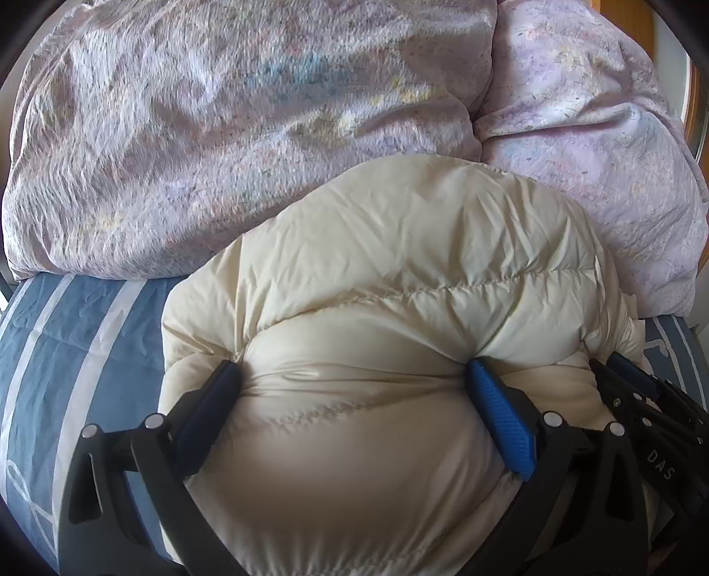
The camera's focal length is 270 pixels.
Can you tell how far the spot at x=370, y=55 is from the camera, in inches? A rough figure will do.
Roughly 5 inches from the viewpoint.

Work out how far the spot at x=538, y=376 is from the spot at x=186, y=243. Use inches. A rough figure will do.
Close to 9 inches.

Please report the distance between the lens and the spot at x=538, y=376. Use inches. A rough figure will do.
I'd estimate 4 inches.

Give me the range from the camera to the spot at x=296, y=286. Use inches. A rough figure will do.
It's 4 inches away.

